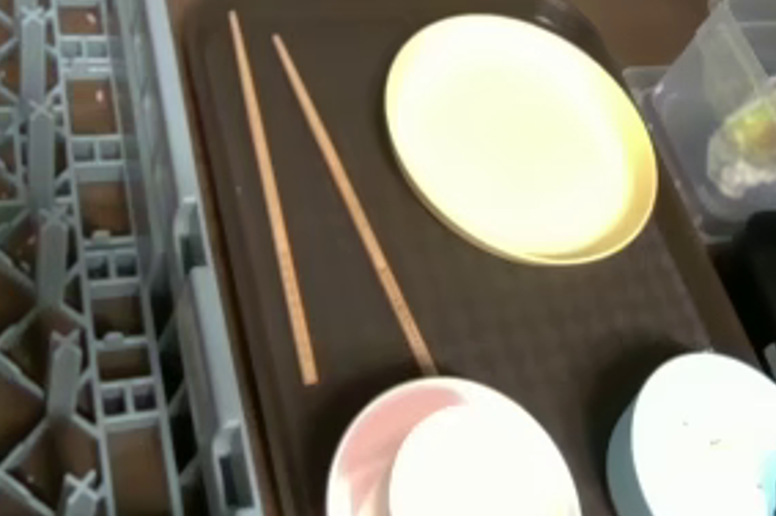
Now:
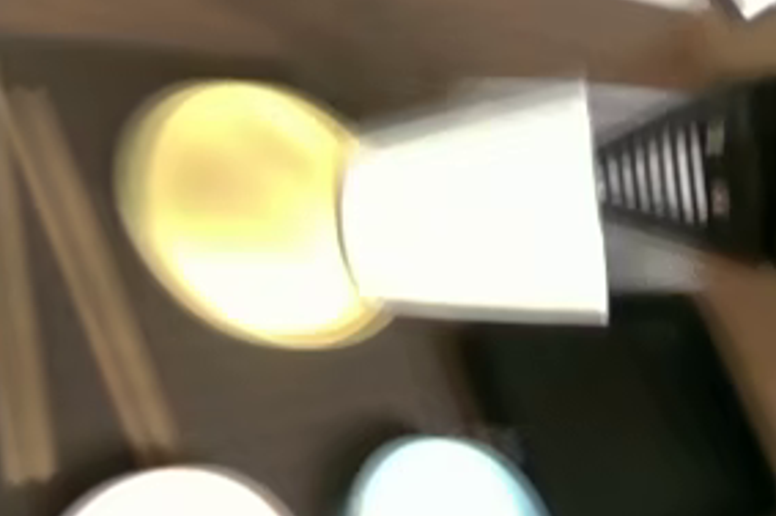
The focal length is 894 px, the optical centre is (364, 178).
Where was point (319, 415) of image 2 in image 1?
[580, 332]
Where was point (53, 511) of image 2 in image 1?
[329, 414]
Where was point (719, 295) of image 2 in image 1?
out of view
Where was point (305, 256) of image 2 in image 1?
[556, 177]
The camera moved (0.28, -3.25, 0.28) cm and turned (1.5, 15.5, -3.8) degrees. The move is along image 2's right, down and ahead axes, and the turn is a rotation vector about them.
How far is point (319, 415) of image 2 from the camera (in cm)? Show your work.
In image 1: (580, 332)
Lens distortion: small
Corrected for the turn = (580, 332) rotated by (-1.5, -15.5, 3.8) degrees = (324, 358)
Shift in y = 358 - 415 = -57 px
Pixels from centre = 358 - 178 = 180 px
Depth = (focal length * move down - pixels from centre * move ahead) / shift = (894 * (-3.25) - 180 * 0.28) / (-57) = (-2905.5 - 50.4) / (-57) = -2955.9 / (-57) = 51.9 cm
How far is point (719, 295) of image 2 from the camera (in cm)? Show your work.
In image 1: out of view, so can't triangulate
Depth ~ 83.0 cm
